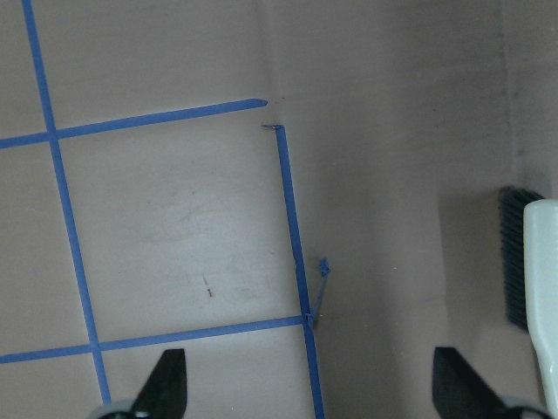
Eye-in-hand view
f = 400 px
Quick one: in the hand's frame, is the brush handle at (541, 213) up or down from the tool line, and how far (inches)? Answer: Up: 1.2 inches.
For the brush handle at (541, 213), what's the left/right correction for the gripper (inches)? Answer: Right: 8.9 inches.
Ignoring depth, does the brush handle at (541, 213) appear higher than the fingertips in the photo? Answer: Yes.
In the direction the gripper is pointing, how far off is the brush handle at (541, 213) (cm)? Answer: 22.0 centimetres.
